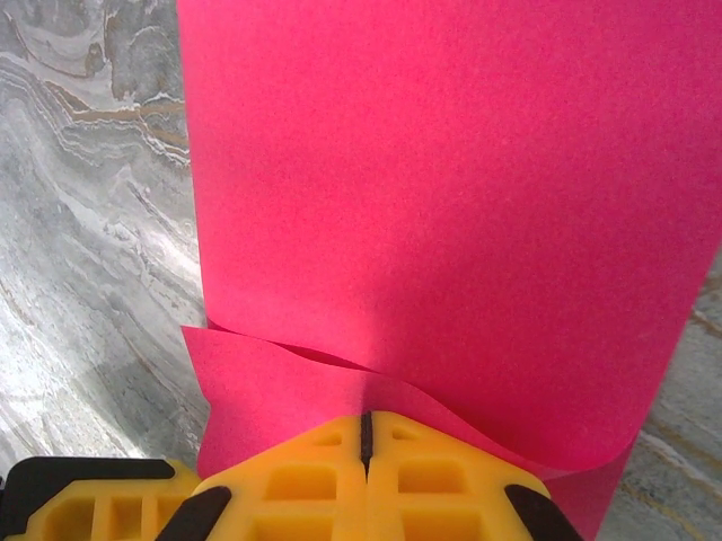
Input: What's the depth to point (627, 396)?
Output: 0.065 metres
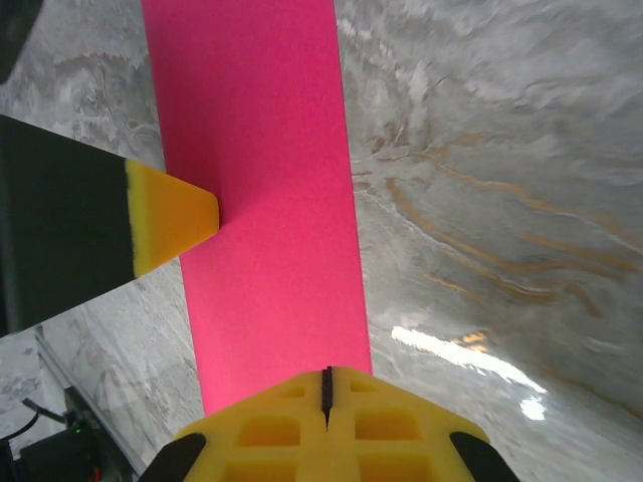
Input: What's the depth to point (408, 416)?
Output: 0.070 metres
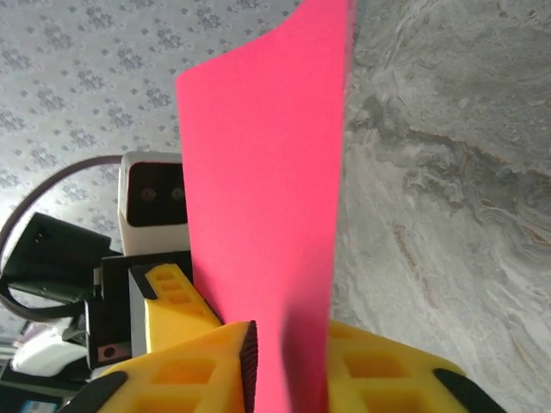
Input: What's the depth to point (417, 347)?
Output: 0.332 metres
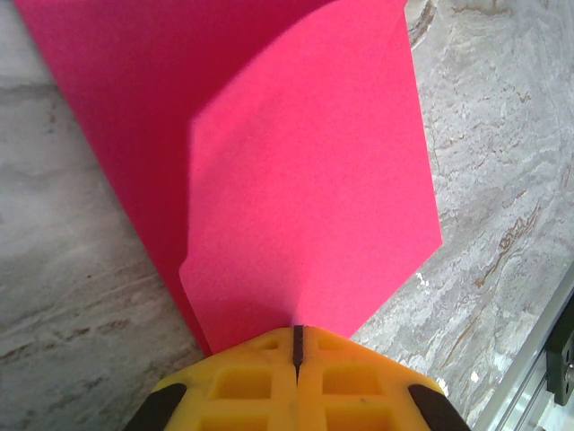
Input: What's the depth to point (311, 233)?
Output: 0.092 metres
